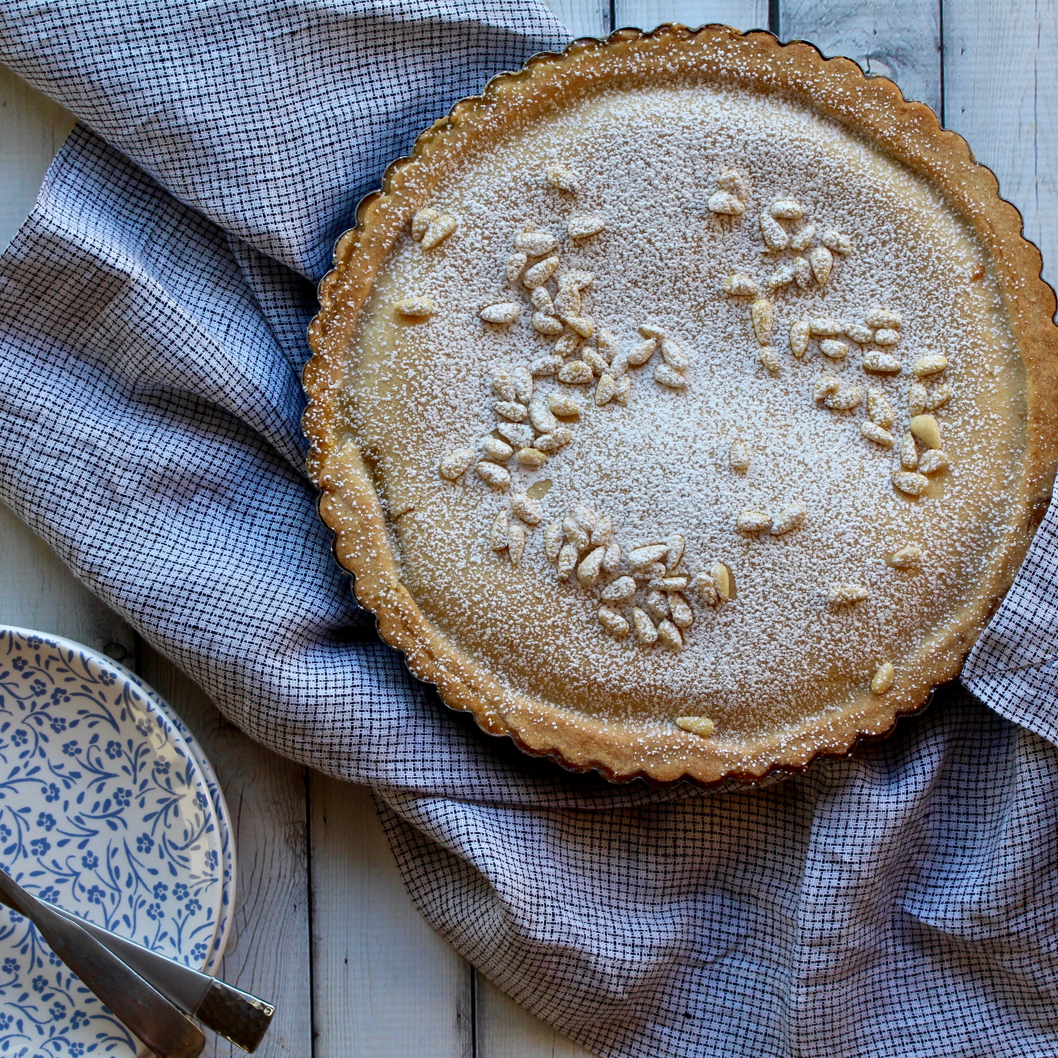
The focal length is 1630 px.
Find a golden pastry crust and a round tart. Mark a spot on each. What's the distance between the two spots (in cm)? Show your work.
Golden pastry crust: at (527, 108), depth ≈ 53.5 cm
Round tart: at (685, 407), depth ≈ 53.3 cm
Gap in the image plane ≈ 11.1 cm
Depth gap = 53.5 - 53.3 = 0.2 cm
Total distance = √(gap in the image plane² + depth gap²) = √(11.1² + 0.2²) = 11.1 cm
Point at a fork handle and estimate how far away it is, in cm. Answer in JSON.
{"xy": [120, 947], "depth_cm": 53.6}
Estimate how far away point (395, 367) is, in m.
0.531
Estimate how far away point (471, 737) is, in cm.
55.1
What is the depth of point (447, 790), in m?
0.547
